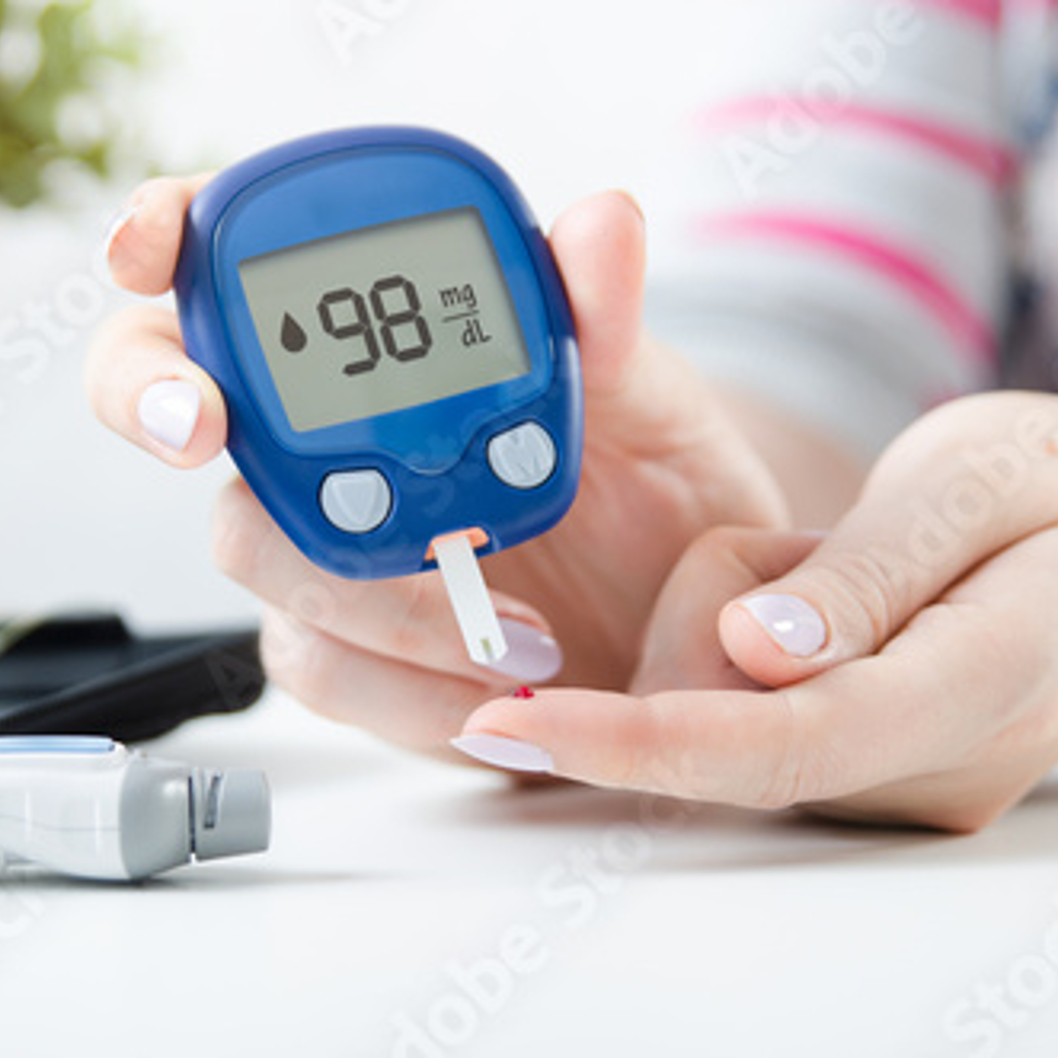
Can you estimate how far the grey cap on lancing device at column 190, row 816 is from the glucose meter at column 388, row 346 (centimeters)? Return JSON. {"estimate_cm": 9.1}
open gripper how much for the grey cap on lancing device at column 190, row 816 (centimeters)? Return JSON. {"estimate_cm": 1.6}
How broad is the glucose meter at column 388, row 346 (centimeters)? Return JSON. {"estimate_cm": 6.4}
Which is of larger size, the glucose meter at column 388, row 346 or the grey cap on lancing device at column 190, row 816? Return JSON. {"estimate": "glucose meter"}
